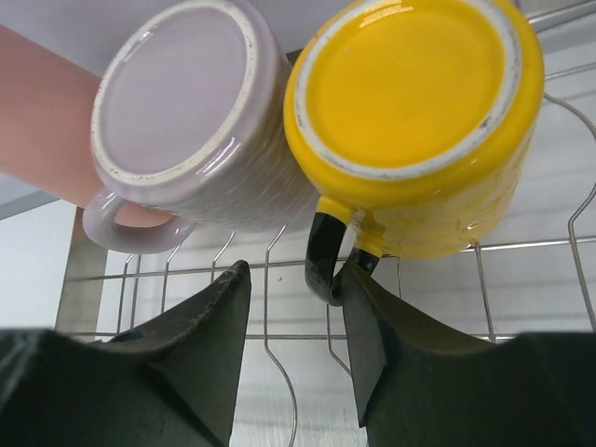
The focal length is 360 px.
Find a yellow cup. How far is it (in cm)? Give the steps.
Pixel: (414, 95)
Edges: (297, 159), (532, 125)
Size in pixels = √((532 − 297)² + (159 − 125)²) = 237 px
Real size ≈ 6.9 cm
Distance from the camera = focal length × real size / size in pixels = 360 × 6.9 / 237 = 10.5 cm
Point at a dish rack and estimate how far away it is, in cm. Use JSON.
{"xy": [315, 412], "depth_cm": 22.5}
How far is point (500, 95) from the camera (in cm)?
10.1
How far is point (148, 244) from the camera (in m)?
0.212
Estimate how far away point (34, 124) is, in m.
0.167
